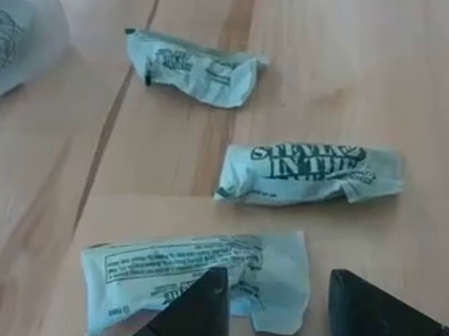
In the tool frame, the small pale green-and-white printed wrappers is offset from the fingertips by 0.3 in right, 0.9 in up and 0.9 in forward.
